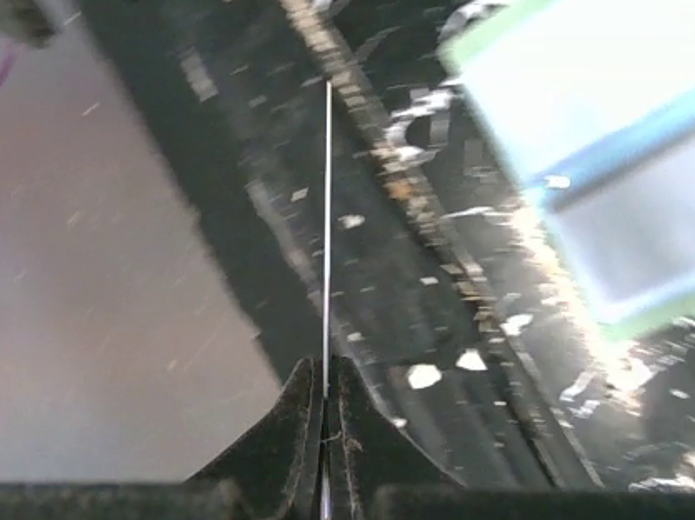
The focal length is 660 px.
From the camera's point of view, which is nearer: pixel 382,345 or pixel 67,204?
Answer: Pixel 382,345 is nearer.
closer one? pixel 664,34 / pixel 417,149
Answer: That would be pixel 664,34.
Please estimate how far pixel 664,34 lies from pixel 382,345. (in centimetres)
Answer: Approximately 19.8 centimeters.
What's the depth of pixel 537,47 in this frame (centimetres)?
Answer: Close to 29.4 centimeters.
